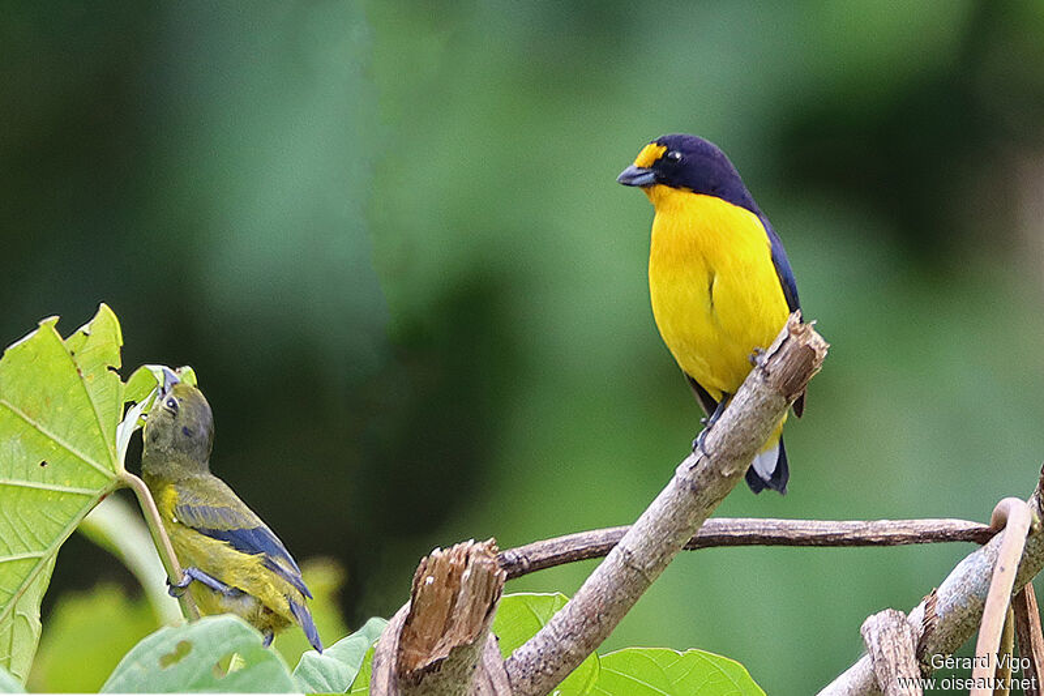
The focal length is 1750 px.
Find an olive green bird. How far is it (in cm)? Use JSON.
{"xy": [217, 522], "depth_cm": 56.1}
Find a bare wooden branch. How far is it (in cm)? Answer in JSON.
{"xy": [753, 537], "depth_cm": 49.1}
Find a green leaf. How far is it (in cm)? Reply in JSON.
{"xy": [201, 661], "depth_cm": 43.7}
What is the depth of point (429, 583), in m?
0.441
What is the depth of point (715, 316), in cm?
72.6
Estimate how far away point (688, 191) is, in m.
0.779
